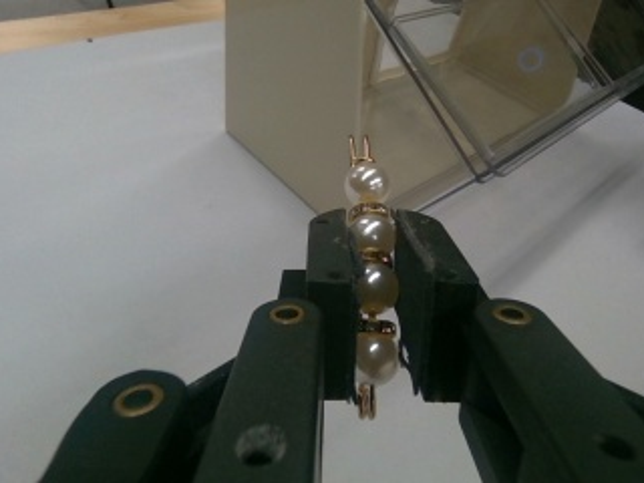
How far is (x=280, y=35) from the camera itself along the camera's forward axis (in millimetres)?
211

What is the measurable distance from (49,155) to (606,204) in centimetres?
37.7

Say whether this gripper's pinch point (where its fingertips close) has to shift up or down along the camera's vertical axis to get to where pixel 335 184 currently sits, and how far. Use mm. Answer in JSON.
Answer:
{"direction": "up", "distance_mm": 32}

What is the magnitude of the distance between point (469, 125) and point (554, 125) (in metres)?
0.063

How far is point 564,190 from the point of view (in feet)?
1.068

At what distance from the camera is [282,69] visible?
22.1 cm

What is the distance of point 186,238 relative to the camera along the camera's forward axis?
0.228 m

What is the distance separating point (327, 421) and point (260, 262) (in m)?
0.086

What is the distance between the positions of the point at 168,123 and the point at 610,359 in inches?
11.60

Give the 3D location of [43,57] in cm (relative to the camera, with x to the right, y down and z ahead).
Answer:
(-20.5, -13.6, 32.2)

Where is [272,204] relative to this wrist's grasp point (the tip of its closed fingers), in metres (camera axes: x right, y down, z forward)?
(-0.040, -0.024, 0.143)

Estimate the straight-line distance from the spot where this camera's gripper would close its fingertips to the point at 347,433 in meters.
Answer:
0.098

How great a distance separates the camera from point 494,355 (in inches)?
2.56

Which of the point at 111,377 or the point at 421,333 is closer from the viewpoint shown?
the point at 421,333

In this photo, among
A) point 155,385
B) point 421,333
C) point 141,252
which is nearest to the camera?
point 155,385

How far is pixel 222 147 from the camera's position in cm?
28.2

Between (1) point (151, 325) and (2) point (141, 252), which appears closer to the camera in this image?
(1) point (151, 325)

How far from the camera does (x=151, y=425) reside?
53 mm

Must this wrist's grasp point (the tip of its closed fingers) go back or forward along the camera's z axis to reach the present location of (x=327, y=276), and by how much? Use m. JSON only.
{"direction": "back", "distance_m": 0.031}

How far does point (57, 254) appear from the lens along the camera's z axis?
20.9cm

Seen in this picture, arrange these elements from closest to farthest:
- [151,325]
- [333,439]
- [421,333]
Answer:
[421,333] → [333,439] → [151,325]

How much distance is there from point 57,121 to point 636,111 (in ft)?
1.714

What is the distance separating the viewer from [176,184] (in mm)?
253

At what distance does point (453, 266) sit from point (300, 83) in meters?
0.160

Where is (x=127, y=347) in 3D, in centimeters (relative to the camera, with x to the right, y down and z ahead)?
(-8.2, 4.4, 18.4)

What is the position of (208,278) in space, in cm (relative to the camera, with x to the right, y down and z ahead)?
(-5.5, 1.8, 21.3)

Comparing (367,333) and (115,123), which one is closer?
(367,333)
